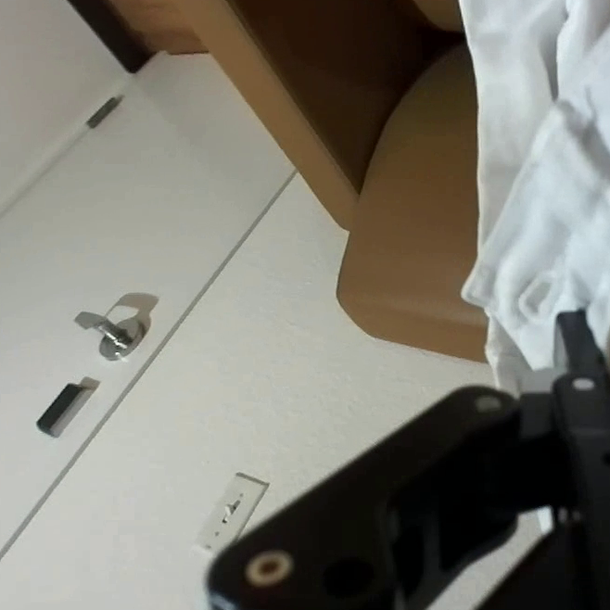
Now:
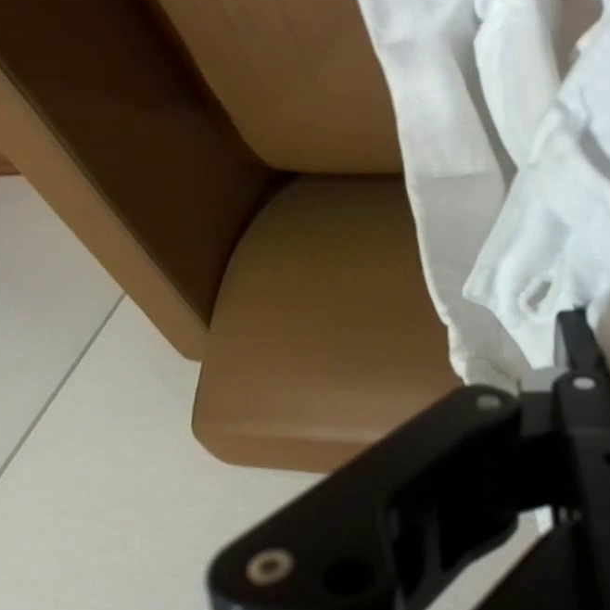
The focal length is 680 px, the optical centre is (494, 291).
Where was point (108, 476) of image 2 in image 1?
[266, 334]
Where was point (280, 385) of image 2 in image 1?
[418, 258]
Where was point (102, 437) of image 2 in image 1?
[265, 298]
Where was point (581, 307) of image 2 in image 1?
moved
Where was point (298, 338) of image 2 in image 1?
[441, 211]
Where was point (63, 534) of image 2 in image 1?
[224, 382]
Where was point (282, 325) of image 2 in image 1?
[427, 196]
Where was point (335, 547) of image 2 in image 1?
on the gripper
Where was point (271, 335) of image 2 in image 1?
[415, 205]
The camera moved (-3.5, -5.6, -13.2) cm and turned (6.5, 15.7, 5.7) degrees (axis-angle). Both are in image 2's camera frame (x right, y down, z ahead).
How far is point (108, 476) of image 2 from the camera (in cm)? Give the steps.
Same point in image 1: (266, 334)
Lens distortion: small
Without the rotation = (266, 334) rotated by (-6.5, -15.7, -5.7) degrees = (36, 462)
Disparity in x = 36 - 108 = -72 px
Pixels from centre = 36 - 494 = -458 px
Depth = (focal length · move right - pixels from centre · move ahead) / disparity = (680 · (-3.5) - (-458) · (-13.2)) / (-72) = (-2380 - 6045.6) / (-72) = -8425.6 / (-72) = 117.0 cm
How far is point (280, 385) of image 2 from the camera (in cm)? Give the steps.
Same point in image 1: (418, 258)
Lens distortion: small
Without the rotation = (418, 258) rotated by (-6.5, -15.7, -5.7) degrees = (219, 354)
Disparity in x = 219 - 280 = -61 px
Pixels from centre = 219 - 494 = -275 px
Depth = (focal length · move right - pixels from centre · move ahead) / disparity = (680 · (-3.5) - (-275) · (-13.2)) / (-61) = (-2380 - 3630) / (-61) = -6010 / (-61) = 98.5 cm
